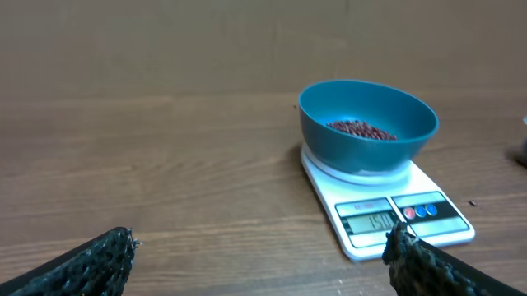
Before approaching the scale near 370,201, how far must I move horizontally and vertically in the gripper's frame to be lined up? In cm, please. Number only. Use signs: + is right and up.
[12.5, -12.0]

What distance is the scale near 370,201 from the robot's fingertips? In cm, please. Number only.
25.2

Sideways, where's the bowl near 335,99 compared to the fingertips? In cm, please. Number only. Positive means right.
10.8

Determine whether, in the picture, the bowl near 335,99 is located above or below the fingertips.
above

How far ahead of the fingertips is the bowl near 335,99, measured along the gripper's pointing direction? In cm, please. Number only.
32.9

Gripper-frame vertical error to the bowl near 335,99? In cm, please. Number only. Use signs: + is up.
-4.0

